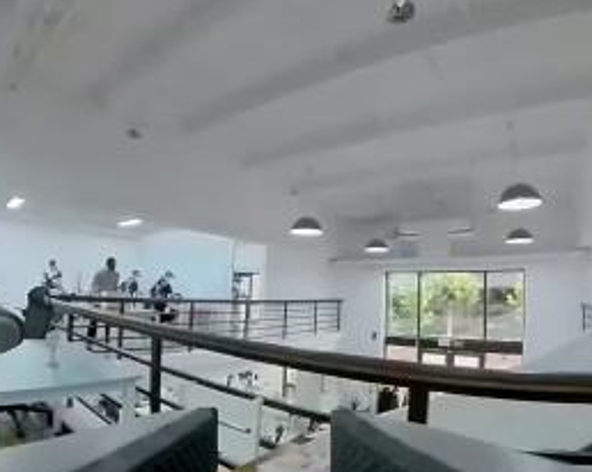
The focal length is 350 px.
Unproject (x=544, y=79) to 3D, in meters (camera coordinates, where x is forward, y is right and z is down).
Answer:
(3.730, 3.180, -1.985)

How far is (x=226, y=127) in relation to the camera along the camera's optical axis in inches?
219.18

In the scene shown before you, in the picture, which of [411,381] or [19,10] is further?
[19,10]

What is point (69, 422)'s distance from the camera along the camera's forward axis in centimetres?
227.6

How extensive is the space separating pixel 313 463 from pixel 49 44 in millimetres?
4071

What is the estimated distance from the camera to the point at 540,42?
3.149 m

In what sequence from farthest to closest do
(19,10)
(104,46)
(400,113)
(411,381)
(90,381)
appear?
(400,113) → (104,46) → (19,10) → (90,381) → (411,381)

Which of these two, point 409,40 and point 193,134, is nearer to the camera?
point 409,40

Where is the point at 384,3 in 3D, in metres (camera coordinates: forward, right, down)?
(2.955, 0.878, -2.231)

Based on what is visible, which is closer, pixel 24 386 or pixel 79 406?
pixel 24 386

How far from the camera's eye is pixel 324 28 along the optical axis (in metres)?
3.359

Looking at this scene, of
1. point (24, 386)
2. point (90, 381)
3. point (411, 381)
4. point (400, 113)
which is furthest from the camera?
point (400, 113)

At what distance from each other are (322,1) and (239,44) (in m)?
1.090

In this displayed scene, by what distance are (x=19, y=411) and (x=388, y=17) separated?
14.205 feet

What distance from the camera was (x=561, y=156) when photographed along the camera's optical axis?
5111 mm

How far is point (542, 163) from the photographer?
5472mm

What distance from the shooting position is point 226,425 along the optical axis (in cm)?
122.3

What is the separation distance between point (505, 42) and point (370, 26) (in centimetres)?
151.9

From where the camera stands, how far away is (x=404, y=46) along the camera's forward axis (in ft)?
11.304

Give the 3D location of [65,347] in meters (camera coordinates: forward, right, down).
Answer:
(2.140, -1.672, 0.815)

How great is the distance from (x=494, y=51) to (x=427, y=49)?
785 millimetres

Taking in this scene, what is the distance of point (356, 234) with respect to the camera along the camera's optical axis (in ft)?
24.039

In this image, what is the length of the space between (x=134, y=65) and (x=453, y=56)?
3.758m
